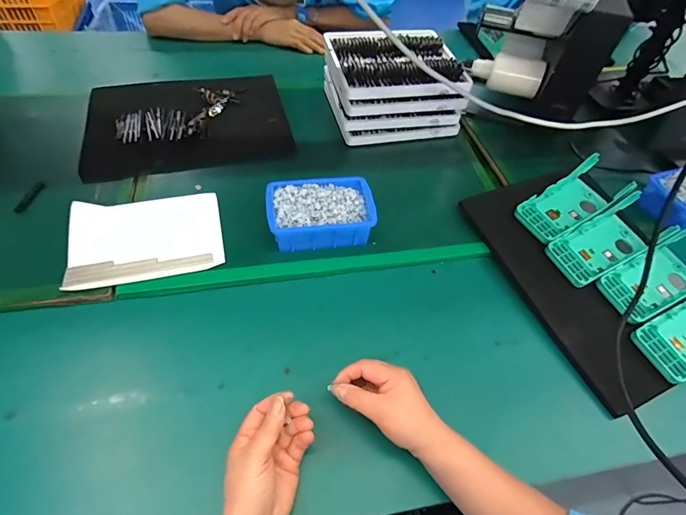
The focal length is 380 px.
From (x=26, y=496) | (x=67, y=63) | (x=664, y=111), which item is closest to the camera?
(x=26, y=496)

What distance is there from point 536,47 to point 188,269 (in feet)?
2.52

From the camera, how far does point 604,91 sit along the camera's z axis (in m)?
0.82

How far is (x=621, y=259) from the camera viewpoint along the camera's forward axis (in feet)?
1.82

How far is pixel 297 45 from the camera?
943mm

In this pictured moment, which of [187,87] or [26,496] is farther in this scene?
[187,87]

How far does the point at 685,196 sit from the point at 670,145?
10.4 cm

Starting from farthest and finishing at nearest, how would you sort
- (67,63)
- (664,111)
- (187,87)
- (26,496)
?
(67,63) → (187,87) → (664,111) → (26,496)

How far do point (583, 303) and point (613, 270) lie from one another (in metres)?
0.07

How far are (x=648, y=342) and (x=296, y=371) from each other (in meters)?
0.46

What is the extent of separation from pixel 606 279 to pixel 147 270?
0.63m

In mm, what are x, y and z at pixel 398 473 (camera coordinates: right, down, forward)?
(61, 240, 423)

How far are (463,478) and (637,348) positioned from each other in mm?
306

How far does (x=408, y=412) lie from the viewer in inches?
14.95

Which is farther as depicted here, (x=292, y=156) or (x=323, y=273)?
(x=292, y=156)

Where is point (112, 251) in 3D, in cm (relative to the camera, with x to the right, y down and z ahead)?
(-31.5, -0.8, 51.9)

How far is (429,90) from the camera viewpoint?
2.078 feet

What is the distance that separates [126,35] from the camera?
940mm

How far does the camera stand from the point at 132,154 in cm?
61.9

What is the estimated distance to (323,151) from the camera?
0.70 m

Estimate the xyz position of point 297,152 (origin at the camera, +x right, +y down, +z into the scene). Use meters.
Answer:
(-0.083, -0.193, 0.696)

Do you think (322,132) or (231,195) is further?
(322,132)

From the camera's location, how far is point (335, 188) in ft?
1.82
